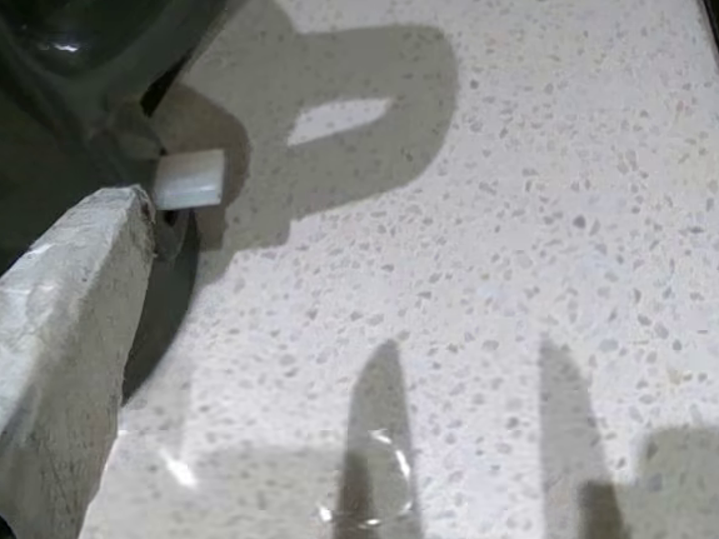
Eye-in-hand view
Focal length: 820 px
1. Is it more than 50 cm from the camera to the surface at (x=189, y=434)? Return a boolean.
False
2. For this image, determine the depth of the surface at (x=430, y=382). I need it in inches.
9.0 in.
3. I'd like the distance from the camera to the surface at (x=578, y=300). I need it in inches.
9.2 in.
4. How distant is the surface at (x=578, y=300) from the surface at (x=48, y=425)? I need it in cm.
17.1 cm.
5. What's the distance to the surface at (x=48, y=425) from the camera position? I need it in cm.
9.4 cm.
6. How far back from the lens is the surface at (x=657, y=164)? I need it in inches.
10.0 in.
